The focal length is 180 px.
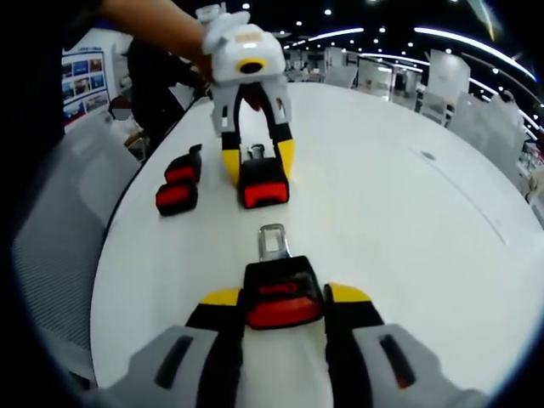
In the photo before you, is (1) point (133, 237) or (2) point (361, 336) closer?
(2) point (361, 336)

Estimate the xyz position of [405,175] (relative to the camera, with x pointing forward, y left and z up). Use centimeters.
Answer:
(22.8, -20.1, 5.2)

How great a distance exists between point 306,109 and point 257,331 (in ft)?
1.92

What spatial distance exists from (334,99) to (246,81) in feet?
2.17

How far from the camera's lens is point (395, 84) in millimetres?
3754

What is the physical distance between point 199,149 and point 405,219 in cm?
36.8

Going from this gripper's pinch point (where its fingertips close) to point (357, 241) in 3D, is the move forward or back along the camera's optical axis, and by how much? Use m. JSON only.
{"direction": "forward", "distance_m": 0.029}

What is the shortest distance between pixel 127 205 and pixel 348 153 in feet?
1.27

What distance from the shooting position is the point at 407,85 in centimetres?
341.6

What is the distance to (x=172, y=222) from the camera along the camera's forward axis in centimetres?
18.6

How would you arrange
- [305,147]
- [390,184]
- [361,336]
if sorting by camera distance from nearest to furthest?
1. [361,336]
2. [390,184]
3. [305,147]

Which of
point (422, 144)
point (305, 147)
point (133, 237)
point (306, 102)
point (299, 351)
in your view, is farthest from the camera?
point (306, 102)

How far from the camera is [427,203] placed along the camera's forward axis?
18.1 cm

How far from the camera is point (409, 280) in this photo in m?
0.12

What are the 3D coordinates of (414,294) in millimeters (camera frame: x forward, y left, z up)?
(107, -116, -74)

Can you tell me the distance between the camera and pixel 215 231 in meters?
0.17

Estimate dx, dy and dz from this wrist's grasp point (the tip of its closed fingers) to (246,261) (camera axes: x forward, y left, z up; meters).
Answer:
(0.023, 0.031, 0.016)

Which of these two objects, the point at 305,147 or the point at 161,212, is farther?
the point at 305,147

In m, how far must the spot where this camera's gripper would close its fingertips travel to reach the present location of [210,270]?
0.07

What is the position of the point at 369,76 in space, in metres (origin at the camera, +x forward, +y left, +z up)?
(4.074, -2.960, 4.300)

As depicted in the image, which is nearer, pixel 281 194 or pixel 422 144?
pixel 281 194

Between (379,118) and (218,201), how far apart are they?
553mm

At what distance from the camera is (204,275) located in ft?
0.45

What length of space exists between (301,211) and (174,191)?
0.15 metres

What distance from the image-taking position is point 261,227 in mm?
170

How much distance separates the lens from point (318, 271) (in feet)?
0.45

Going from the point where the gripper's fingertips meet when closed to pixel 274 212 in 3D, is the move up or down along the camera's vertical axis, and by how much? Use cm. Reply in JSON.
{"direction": "up", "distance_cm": 5.7}
